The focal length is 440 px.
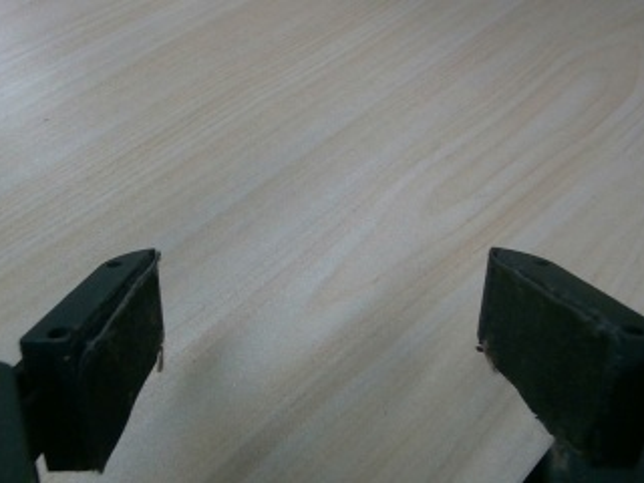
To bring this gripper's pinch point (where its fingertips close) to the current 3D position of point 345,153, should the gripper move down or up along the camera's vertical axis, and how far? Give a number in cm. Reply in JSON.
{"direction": "up", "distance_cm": 3.8}

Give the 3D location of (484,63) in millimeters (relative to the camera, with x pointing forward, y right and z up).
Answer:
(183, 66, 73)

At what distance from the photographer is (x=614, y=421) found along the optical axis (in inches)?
2.59

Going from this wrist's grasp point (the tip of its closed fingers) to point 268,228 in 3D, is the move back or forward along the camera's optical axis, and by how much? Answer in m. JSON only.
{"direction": "forward", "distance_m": 0.024}

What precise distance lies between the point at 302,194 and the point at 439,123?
0.06m

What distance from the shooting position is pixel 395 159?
0.15 meters

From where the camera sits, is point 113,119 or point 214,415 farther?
point 113,119

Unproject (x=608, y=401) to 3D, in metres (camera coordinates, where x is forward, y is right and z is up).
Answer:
(0.065, 0.041, -0.023)

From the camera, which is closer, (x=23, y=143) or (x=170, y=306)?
(x=170, y=306)

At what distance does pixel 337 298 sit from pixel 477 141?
81 mm

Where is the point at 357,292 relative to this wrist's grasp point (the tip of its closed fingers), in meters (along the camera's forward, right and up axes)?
(0.016, 0.010, -0.008)

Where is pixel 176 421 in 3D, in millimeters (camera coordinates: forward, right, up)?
(108, -37, -46)

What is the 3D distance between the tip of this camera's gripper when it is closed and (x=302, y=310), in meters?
0.02

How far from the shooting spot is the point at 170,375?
11.4 centimetres

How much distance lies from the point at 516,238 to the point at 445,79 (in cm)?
7.2

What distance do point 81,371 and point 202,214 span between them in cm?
8.3

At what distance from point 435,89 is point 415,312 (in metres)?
0.09

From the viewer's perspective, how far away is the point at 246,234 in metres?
0.14

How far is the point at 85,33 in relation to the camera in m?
0.18

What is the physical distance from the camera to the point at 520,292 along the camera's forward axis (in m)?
0.08

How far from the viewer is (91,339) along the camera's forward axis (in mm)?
64

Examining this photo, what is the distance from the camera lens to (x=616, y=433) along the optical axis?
66 mm

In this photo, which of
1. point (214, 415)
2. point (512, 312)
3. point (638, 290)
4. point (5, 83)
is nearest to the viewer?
point (512, 312)

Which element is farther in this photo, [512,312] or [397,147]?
[397,147]

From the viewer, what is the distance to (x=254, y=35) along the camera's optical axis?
18.2 centimetres

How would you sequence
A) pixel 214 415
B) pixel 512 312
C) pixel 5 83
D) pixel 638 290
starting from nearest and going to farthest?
pixel 512 312 → pixel 214 415 → pixel 638 290 → pixel 5 83
